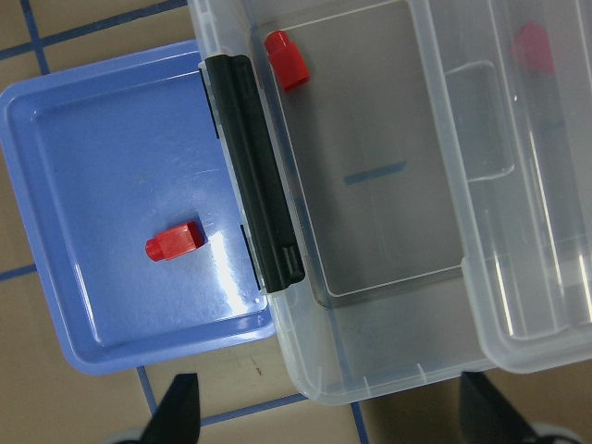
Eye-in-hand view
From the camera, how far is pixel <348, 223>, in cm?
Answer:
Around 49.0 cm.
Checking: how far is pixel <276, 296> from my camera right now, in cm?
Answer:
The camera is 33.0 cm from pixel <276, 296>.
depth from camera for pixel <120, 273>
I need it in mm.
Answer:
Approximately 504 mm.
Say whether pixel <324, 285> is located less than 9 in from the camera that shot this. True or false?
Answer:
false
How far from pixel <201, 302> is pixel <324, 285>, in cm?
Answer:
About 14.7 cm apart.
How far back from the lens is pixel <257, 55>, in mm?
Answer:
About 469 mm from the camera.
